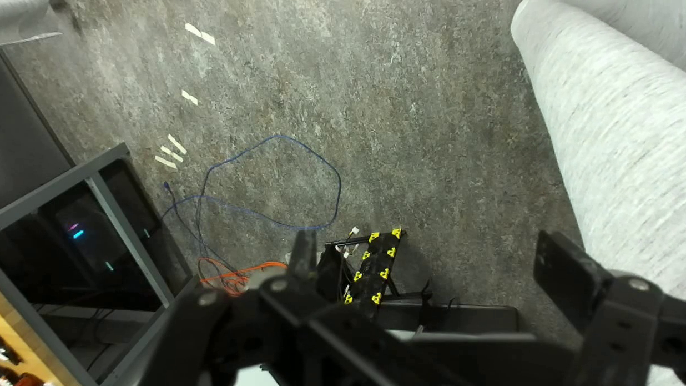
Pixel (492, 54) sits 1.23 metres from the camera.
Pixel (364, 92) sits 1.43 metres from the camera.
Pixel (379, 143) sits 1.52 metres from the camera.
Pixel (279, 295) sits 0.11 metres from the camera.
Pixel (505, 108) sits 1.30 metres from the camera.
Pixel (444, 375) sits 0.07 metres from the camera.
